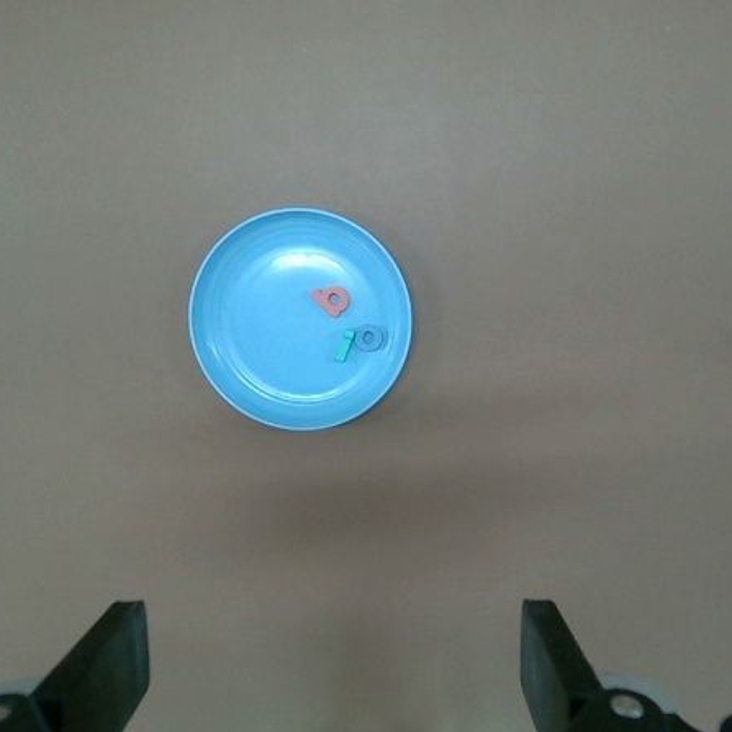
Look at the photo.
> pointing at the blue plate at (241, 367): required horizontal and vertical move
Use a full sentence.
For the TCP to aim directly at the blue plate, the required in-plane correction is 4.5 inches left and 1.2 inches up.
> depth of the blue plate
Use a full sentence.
The blue plate has a depth from the camera of 23.1 inches.
